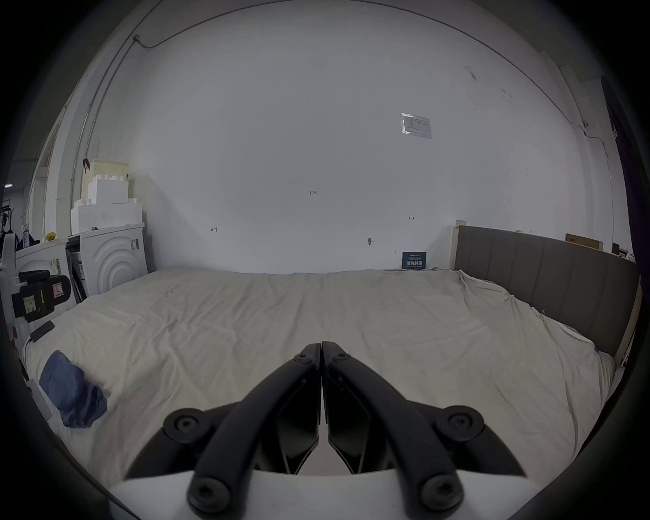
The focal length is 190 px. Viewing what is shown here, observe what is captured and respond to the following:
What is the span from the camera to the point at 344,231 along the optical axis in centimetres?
112.6

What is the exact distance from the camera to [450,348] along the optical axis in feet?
1.280

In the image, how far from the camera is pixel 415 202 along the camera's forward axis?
3.581 feet

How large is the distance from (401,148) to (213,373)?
1373mm

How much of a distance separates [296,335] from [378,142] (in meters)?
1.135

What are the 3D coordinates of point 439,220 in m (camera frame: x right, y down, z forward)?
(0.758, -0.267, 1.115)

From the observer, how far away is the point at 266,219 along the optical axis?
1100 millimetres

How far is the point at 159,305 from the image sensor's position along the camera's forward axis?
21.92 inches

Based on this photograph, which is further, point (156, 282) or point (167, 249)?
point (167, 249)

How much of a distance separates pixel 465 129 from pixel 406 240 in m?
1.022

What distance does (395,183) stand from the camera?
1.066 m

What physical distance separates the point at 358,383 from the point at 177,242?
151.2 cm

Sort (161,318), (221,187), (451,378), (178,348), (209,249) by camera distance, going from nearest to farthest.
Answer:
(451,378) → (178,348) → (161,318) → (221,187) → (209,249)

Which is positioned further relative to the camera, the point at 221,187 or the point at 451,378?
the point at 221,187

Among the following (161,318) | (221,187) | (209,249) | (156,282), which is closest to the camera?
(161,318)

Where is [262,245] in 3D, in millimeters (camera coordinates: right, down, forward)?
(-383, -93, 1131)

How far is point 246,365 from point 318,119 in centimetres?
125.6

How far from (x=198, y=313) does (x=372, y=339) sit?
55.8 cm

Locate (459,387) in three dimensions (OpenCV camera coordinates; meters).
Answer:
(0.273, 0.257, 0.271)

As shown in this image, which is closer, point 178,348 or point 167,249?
point 178,348

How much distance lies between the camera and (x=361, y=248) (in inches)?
45.28

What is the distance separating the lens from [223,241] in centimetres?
112.2

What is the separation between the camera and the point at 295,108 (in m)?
0.951
